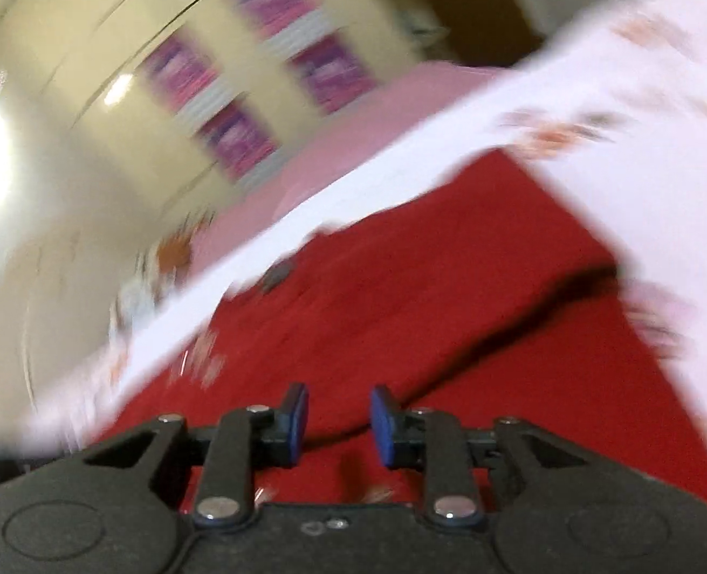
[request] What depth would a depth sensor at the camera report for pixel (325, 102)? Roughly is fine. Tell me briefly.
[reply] Around 2.4 m.
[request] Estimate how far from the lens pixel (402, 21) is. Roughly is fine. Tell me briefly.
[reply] It's about 2.5 m away.
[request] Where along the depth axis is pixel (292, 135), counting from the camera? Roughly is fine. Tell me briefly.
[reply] 2.5 m or so.
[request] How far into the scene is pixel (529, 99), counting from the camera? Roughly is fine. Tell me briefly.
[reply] It's 0.4 m away.
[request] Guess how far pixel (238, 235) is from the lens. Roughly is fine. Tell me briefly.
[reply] Roughly 1.7 m from the viewpoint.
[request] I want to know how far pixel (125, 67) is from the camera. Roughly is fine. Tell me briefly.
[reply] It's roughly 2.0 m from the lens.
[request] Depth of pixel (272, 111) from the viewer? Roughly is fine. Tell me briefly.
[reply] The depth is 2.4 m.
